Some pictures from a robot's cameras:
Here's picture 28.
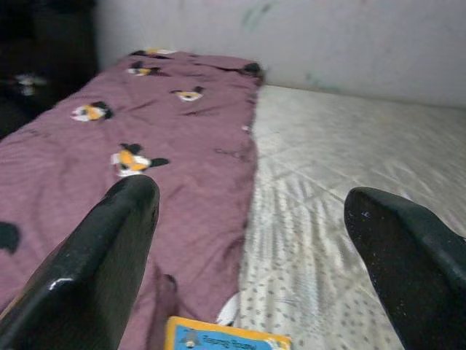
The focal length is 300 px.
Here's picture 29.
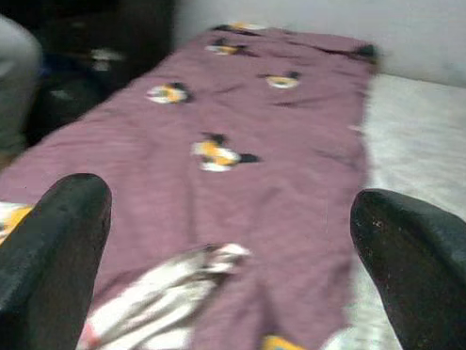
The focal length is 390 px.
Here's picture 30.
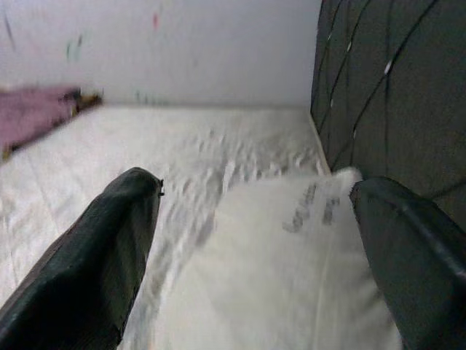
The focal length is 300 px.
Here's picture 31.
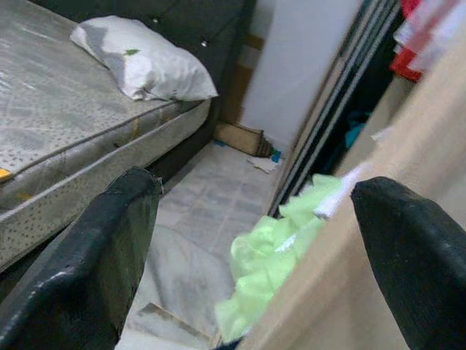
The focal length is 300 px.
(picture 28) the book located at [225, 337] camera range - 14.1 inches.
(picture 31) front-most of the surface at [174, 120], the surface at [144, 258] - The surface at [144, 258].
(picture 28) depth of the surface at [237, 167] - 26.7 inches.
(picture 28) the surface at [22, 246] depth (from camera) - 17.3 inches.
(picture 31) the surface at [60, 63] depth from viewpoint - 41.5 inches.
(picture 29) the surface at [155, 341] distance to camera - 14.4 inches.
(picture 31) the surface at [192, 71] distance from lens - 42.9 inches.
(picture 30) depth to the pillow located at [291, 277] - 14.3 inches.
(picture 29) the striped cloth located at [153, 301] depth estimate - 14.9 inches.
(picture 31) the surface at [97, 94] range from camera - 37.1 inches.
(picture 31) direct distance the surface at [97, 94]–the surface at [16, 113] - 10.2 inches.
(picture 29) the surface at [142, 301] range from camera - 14.8 inches.
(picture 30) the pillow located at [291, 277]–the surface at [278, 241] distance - 2.4 inches.
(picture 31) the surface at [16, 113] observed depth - 28.6 inches.
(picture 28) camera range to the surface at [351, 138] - 36.4 inches.
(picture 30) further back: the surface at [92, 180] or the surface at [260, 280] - The surface at [92, 180].
